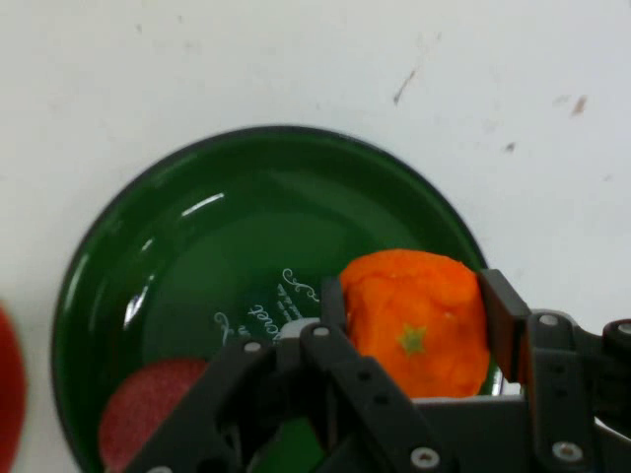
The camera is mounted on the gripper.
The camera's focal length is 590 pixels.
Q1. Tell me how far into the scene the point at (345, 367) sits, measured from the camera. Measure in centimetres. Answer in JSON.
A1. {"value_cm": 12.1}

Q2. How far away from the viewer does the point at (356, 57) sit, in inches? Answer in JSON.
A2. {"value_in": 13.9}

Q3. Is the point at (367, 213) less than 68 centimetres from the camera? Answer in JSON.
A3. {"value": true}

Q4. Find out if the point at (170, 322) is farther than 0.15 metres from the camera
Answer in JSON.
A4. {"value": true}

